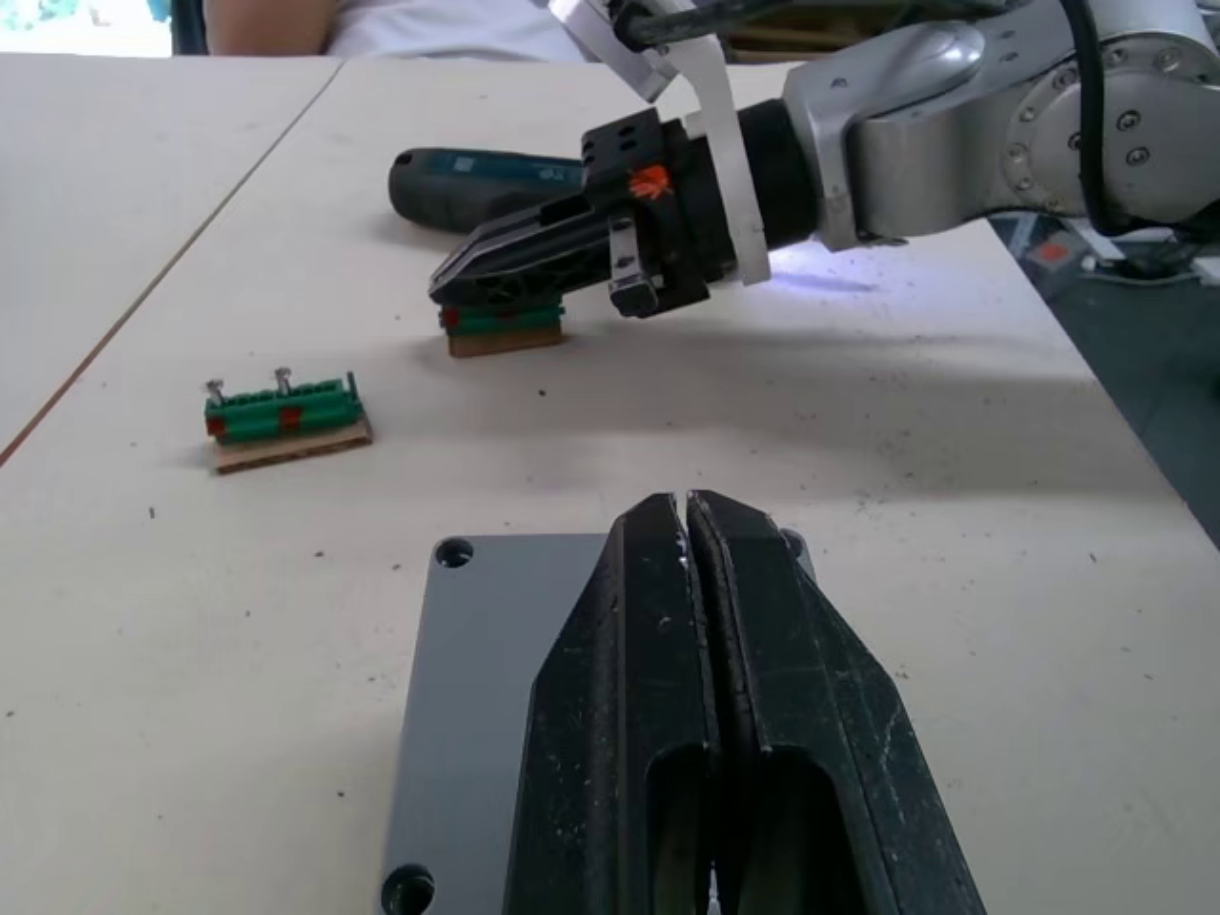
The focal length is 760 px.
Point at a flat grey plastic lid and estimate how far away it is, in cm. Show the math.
Position in the image: (467, 715)
Opposite edges: (427, 873), (521, 535)
Apparent size = √((521 - 427)² + (873 - 535)²) = 351 px
True size ≈ 6.3 cm
Distance = focal length × true size / apparent size = 760 × 6.3 / 351 = 13.6 cm
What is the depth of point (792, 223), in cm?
25.2
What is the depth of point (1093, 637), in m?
0.20
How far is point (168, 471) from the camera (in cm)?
24.2
